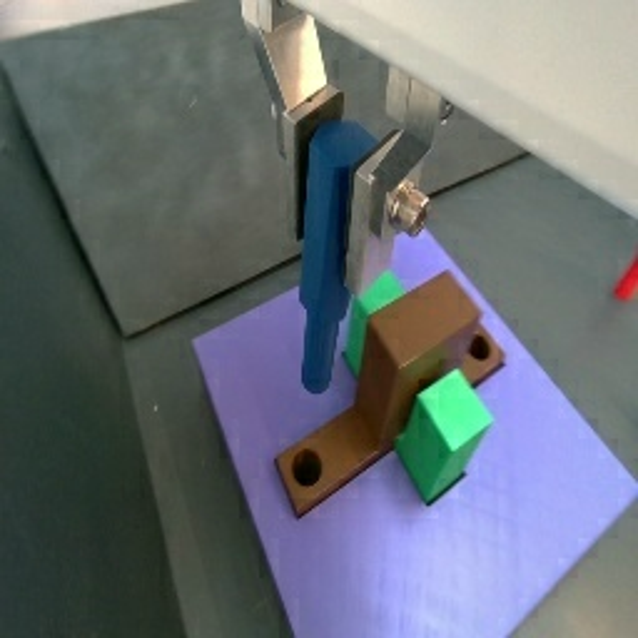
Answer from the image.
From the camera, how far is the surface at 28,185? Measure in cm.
31.9 cm
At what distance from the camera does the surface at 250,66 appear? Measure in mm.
388 mm
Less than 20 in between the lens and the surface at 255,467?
Yes
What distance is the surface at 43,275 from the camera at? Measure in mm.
281 mm
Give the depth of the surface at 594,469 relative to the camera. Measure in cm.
26.0 cm
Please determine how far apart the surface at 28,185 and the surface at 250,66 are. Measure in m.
0.215 m
